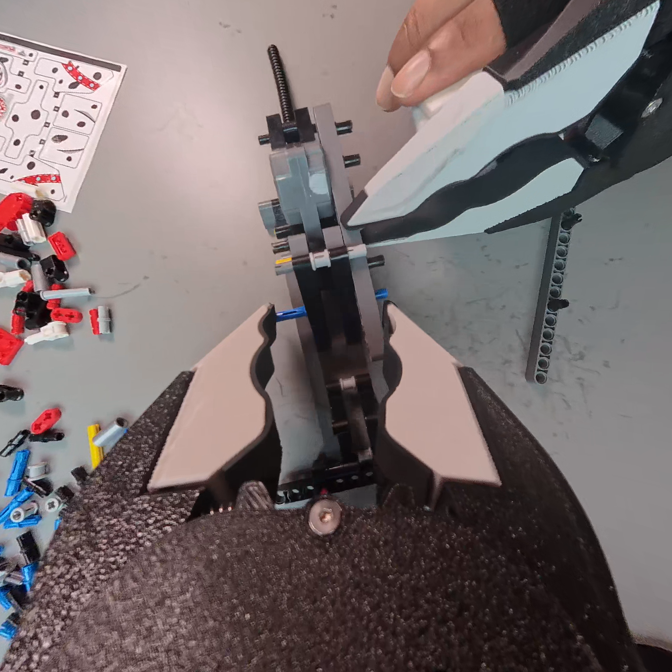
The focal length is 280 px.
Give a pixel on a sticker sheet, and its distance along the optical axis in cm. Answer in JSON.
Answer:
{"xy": [54, 120], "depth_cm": 18.5}

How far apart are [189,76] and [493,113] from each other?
0.663 ft

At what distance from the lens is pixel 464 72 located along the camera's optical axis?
101 mm

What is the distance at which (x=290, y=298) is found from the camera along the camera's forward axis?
0.168m

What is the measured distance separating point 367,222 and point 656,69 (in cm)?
10.2

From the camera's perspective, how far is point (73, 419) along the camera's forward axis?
6.46 inches

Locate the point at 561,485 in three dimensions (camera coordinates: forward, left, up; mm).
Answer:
(61, -49, -32)

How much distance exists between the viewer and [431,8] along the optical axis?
0.331 ft

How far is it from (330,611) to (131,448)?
5.7 centimetres

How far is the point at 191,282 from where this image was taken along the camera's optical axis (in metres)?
0.172

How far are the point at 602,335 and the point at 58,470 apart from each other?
1.051 ft

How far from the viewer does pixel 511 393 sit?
6.29 inches

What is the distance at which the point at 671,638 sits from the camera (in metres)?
0.144

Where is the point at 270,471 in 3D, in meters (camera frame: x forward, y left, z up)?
(0.076, 0.018, -0.037)

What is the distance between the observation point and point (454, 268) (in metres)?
0.168

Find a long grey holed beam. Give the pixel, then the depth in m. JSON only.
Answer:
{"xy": [551, 301], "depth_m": 0.155}

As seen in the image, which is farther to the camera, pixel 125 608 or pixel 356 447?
pixel 356 447

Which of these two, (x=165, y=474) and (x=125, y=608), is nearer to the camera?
(x=125, y=608)

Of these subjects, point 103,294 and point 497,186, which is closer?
point 497,186
